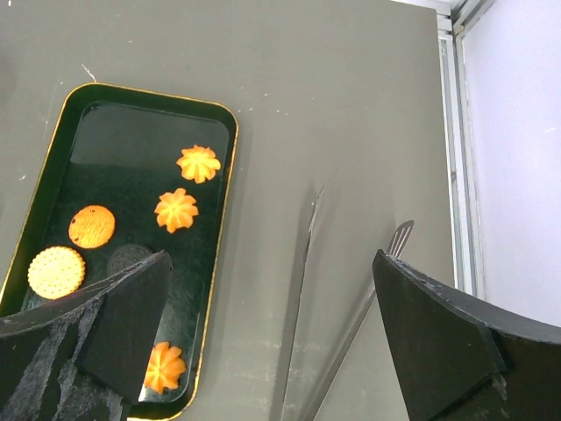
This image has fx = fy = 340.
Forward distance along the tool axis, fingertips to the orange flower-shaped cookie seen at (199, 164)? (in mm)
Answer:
About 197 mm.
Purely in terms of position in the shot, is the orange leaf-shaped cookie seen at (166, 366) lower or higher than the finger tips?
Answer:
In the shot, the orange leaf-shaped cookie seen at (166, 366) appears lower than the finger tips.
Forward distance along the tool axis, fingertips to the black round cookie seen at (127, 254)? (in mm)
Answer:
About 103 mm.
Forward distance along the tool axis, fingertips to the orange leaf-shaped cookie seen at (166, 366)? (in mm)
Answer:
About 13 mm.
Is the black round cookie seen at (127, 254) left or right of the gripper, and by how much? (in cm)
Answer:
Around 14.4 cm to the left.
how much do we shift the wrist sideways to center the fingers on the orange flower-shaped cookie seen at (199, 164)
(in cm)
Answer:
From here, 8.3 cm to the left.
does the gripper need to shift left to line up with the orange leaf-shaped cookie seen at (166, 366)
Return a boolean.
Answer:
true
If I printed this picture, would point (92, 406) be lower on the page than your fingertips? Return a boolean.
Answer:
True.
